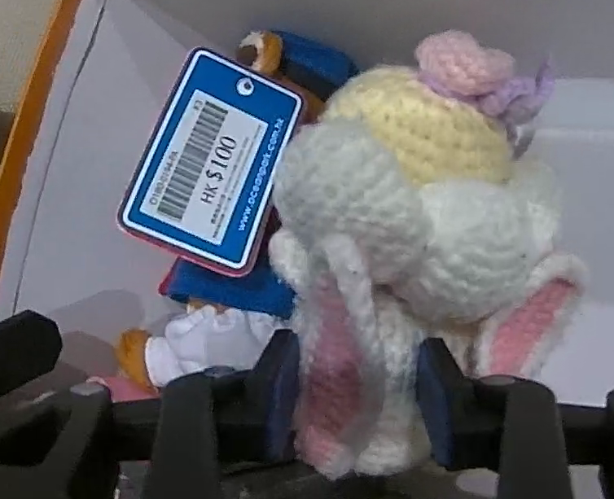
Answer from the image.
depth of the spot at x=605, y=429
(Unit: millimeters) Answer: 79 millimeters
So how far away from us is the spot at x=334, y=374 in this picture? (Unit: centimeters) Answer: 12.1 centimeters
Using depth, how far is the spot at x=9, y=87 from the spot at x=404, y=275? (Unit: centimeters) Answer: 23.9 centimeters
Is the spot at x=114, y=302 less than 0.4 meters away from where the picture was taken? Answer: Yes
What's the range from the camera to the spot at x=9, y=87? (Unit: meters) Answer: 0.273 meters
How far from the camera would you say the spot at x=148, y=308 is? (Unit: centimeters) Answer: 20.6 centimeters
